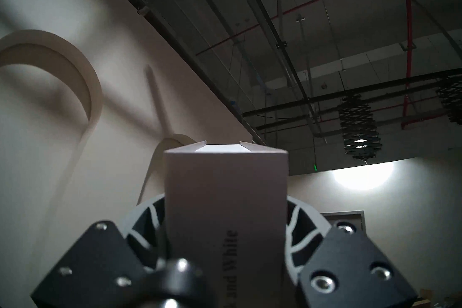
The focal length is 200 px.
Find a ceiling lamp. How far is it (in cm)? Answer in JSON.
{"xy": [358, 128], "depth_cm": 184.1}
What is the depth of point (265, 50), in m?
4.087
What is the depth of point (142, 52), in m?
1.749
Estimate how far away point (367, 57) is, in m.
4.026
